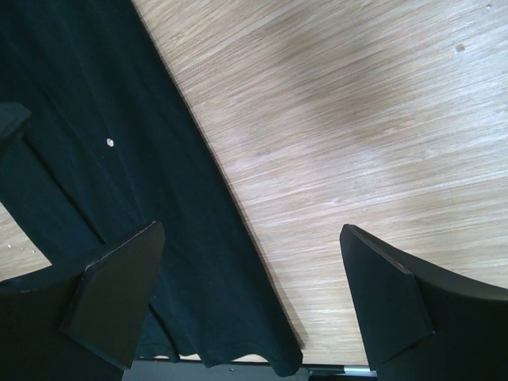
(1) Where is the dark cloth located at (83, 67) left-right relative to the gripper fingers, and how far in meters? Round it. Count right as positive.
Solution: -0.12
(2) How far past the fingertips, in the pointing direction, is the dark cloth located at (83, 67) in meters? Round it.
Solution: 0.13
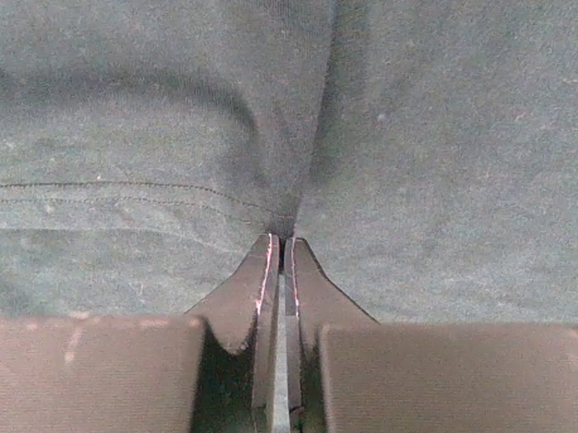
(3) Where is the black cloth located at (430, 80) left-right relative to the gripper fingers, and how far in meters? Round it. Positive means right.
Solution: 0.04
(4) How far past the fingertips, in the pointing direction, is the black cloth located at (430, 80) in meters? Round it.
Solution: 0.03
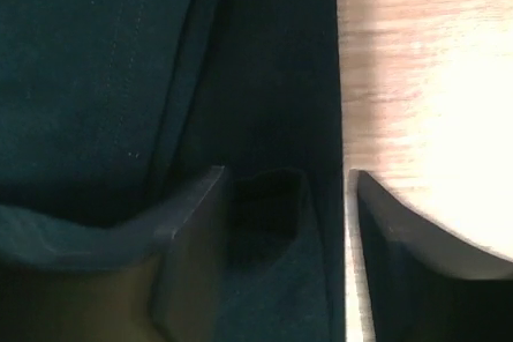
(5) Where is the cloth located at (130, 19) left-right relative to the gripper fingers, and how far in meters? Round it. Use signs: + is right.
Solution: -0.06
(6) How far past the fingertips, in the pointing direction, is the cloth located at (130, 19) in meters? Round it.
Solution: 0.05
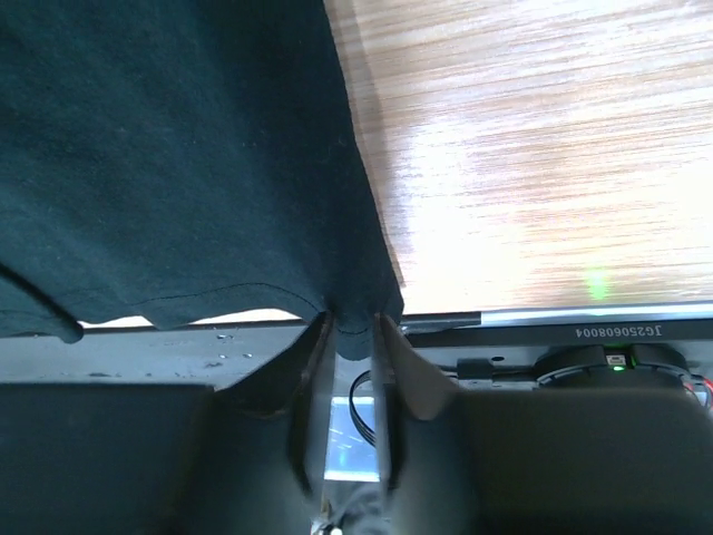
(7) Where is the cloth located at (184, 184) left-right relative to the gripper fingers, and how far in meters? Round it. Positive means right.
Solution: -0.05
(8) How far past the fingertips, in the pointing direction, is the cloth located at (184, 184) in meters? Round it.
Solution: 0.02
